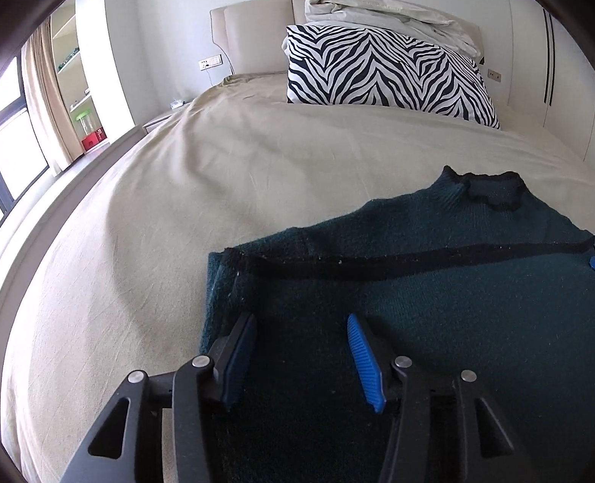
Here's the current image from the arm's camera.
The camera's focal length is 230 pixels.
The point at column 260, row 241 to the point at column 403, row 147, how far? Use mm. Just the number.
229
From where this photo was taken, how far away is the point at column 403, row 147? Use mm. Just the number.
256
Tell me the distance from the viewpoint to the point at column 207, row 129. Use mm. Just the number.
375
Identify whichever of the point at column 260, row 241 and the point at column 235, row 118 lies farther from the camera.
point at column 235, row 118
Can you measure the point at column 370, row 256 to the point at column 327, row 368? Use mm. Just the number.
71
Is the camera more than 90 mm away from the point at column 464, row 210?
Yes
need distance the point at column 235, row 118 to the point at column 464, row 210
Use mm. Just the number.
416
